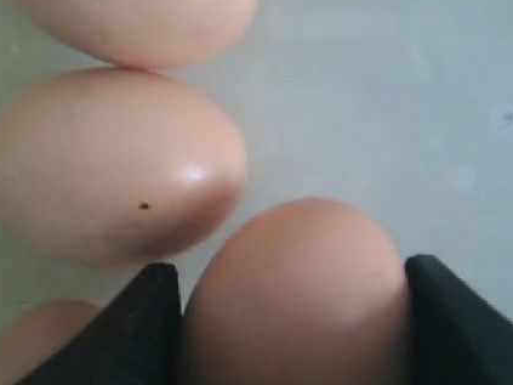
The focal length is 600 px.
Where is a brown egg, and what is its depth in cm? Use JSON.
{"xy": [296, 344], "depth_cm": 9.2}
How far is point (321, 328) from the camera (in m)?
0.093
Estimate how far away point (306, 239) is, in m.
0.100
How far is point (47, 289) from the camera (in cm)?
16.3
